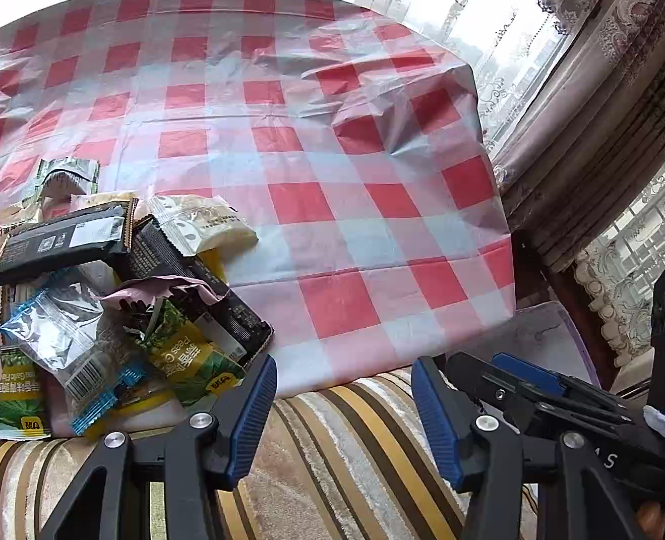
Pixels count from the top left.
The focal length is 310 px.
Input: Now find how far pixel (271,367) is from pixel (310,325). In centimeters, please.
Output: 12.1
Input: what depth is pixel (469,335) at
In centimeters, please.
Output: 27.6
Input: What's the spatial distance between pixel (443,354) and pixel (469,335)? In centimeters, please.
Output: 3.7
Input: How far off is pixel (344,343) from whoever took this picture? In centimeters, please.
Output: 23.0
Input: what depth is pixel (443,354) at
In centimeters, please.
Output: 26.3
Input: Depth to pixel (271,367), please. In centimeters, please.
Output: 11.0
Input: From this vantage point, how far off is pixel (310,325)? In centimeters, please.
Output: 23.1
